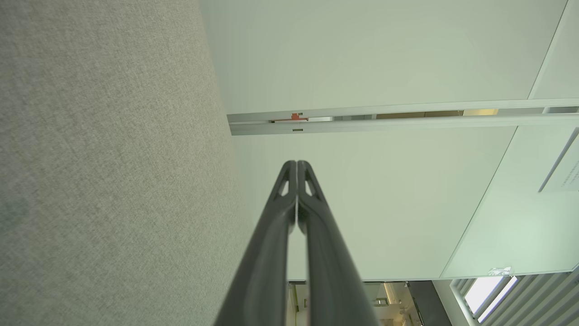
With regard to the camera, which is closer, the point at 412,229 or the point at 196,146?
the point at 196,146

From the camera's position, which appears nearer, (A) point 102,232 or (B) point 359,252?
(A) point 102,232

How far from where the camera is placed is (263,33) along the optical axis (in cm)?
61.6

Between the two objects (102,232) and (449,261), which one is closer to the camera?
(102,232)

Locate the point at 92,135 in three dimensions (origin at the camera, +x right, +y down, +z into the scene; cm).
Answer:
(-13.8, -1.4, 14.9)

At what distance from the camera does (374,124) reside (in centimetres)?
73.9

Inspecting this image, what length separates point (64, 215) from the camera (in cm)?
12.9

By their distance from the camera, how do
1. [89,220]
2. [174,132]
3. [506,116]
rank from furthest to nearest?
[506,116]
[174,132]
[89,220]

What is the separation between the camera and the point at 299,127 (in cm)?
76.0

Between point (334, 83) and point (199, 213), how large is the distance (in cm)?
55.5

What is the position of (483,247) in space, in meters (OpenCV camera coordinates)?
(0.935, 0.446, 1.022)

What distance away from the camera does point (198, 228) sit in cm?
28.0

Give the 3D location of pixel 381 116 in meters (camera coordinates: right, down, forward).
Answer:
(0.308, -0.131, 0.742)

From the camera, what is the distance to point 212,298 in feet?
1.023

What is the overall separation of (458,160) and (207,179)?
0.873 m

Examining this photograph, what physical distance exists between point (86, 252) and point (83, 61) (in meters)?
0.130

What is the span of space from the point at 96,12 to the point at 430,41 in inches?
29.12

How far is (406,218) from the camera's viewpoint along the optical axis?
37.20 inches

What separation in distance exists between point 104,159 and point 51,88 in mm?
55

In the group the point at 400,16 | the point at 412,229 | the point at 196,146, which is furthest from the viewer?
the point at 412,229

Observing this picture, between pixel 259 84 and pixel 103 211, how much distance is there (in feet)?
1.970

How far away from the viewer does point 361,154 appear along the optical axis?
2.607 feet

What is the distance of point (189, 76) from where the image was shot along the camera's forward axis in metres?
0.278
